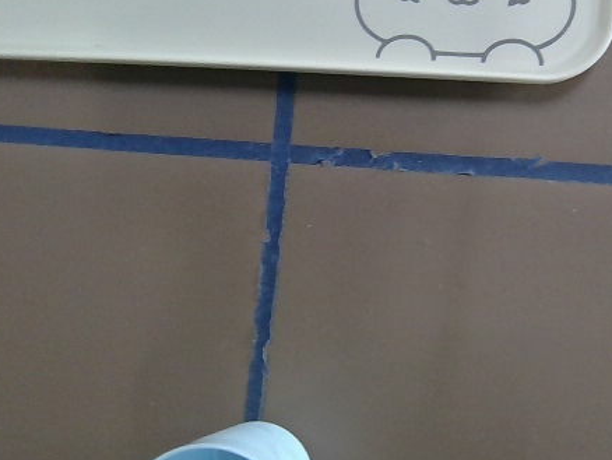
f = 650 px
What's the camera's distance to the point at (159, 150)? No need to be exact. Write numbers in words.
Thirty-six centimetres.

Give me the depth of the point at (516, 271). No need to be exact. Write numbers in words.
Thirty-two centimetres.

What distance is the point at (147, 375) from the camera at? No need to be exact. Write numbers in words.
Thirty-five centimetres.

